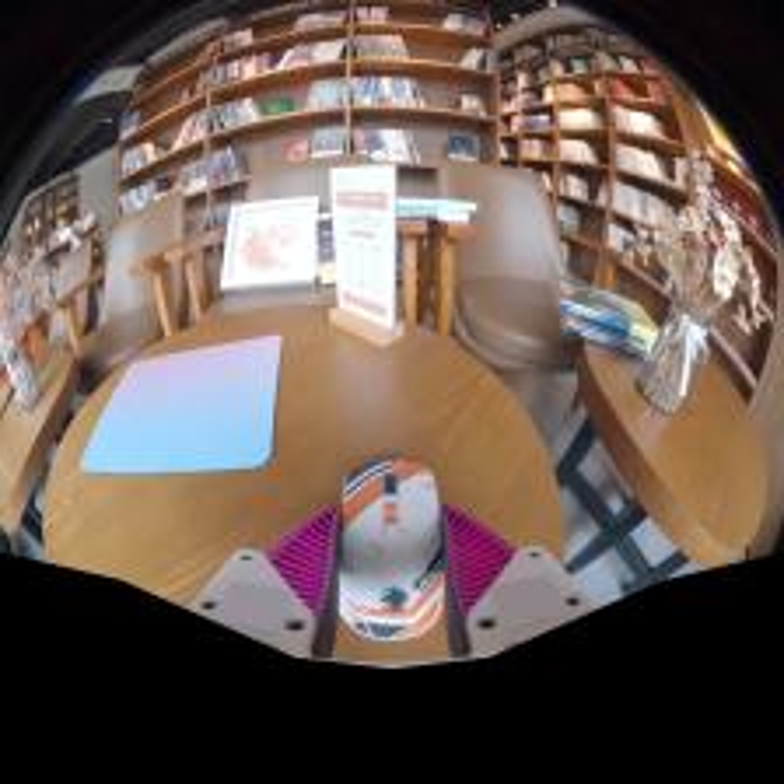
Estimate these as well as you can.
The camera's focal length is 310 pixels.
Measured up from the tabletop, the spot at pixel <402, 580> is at 0.057 metres.
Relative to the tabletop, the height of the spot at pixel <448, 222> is 0.100 metres.
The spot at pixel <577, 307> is 0.041 metres above the tabletop.
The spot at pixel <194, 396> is 0.000 metres above the tabletop.
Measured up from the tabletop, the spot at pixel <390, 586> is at 0.056 metres.
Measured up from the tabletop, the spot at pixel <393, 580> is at 0.058 metres.
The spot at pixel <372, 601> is 0.048 metres above the tabletop.
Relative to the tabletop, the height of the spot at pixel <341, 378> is 0.000 metres.
